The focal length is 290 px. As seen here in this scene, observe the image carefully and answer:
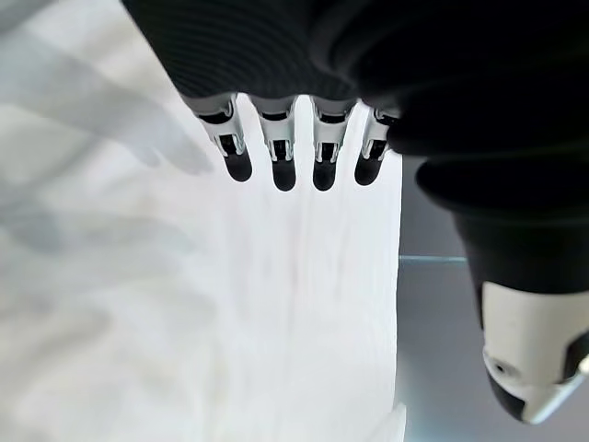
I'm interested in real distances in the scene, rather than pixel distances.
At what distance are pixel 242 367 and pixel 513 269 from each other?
0.816ft

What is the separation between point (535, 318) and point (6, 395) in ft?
0.65

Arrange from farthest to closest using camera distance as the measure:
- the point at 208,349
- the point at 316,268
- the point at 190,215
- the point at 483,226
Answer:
the point at 316,268
the point at 208,349
the point at 190,215
the point at 483,226

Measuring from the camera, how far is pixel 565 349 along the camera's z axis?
7.4 centimetres

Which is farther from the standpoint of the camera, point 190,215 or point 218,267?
point 218,267

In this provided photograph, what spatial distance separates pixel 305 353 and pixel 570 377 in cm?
32.1

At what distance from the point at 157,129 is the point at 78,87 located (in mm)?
42

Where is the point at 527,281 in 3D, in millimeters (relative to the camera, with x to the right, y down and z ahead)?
(51, 10, 65)

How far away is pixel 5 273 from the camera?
4.81 inches

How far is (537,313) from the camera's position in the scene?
0.07 metres

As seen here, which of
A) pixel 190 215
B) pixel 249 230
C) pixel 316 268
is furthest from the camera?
pixel 316 268

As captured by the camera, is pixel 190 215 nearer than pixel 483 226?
No

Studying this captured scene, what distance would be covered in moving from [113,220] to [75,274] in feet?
0.11

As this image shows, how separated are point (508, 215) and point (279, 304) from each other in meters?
0.27

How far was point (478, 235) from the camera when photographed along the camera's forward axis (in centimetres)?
6.5

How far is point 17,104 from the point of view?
122mm

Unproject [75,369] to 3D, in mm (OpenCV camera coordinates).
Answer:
(-113, 67, 145)

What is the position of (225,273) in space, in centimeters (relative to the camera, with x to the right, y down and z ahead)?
(-6.1, 2.9, 23.5)

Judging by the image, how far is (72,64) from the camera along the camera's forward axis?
0.447ft

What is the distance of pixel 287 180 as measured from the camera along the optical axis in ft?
0.55

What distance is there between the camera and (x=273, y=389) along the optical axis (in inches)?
12.27

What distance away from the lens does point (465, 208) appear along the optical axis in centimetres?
6.1

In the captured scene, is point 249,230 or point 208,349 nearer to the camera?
point 208,349
